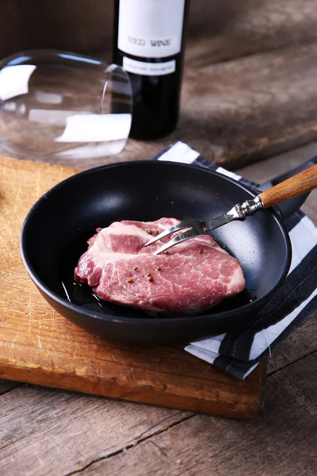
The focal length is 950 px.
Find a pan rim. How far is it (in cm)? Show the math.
Pixel: (150, 320)
Opposite edges: (20, 246), (288, 265)
Size in the image = √((288 - 20)² + (265 - 246)²) = 269 px
Real size ≈ 21.5 cm
Depth = focal length × real size / size in the image = 950 × 21.5 / 269 = 75.9 cm
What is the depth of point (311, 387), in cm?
83.4
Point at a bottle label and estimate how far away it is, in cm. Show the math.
Pixel: (149, 67)
Opposite edges: (123, 66), (175, 69)
Size in the image = √((175 - 123)² + (69 - 66)²) = 52 px
Real size ≈ 6.0 cm
Depth = focal length × real size / size in the image = 950 × 6.0 / 52 = 109.6 cm
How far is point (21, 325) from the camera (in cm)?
83.4
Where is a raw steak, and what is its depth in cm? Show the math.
Pixel: (157, 274)
Opposite edges: (81, 258), (244, 282)
Size in the image = √((244 - 81)² + (282 - 258)²) = 165 px
Real size ≈ 14.7 cm
Depth = focal length × real size / size in the image = 950 × 14.7 / 165 = 84.6 cm
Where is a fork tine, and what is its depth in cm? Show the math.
Pixel: (170, 231)
Opposite edges: (144, 244), (189, 221)
Size in the image = √((189 - 144)² + (244 - 221)²) = 51 px
Real size ≈ 4.7 cm
Depth = focal length × real size / size in the image = 950 × 4.7 / 51 = 87.5 cm
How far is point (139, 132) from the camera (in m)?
1.15
